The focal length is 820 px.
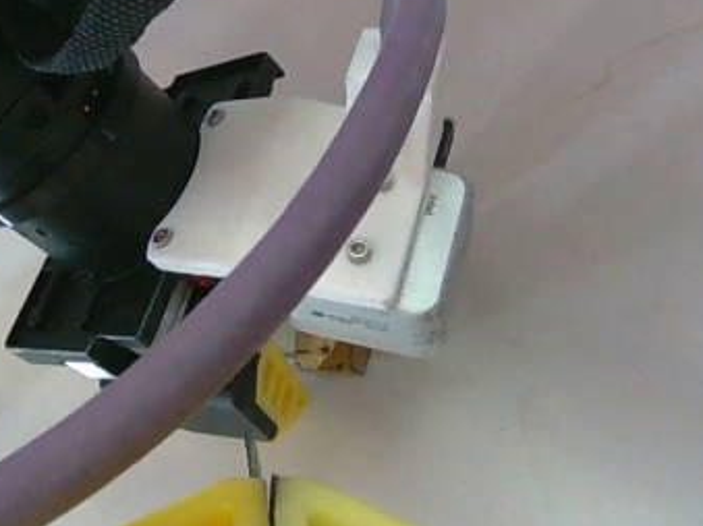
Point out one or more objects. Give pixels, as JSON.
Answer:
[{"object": "key", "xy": [251, 460]}, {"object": "purple cable", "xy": [310, 232]}]

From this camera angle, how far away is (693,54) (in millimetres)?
278

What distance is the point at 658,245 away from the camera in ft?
0.85

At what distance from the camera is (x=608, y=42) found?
29.7cm

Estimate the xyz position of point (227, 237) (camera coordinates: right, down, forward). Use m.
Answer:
(-0.031, -0.006, 0.198)

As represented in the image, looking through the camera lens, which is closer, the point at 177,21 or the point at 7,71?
the point at 7,71

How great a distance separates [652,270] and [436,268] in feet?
0.33

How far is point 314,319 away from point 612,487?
103mm

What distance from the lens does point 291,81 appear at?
1.250ft

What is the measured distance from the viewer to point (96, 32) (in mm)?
163

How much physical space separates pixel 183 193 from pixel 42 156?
0.130 ft

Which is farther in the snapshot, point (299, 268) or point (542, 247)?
point (542, 247)

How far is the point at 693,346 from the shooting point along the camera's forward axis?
0.24 metres

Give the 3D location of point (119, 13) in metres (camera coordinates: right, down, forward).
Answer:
(-0.048, -0.051, 0.161)

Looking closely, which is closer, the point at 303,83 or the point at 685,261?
the point at 685,261

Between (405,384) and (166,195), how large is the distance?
0.380 feet

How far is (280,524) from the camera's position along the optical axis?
7.9 cm

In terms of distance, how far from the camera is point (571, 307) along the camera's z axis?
0.27 meters
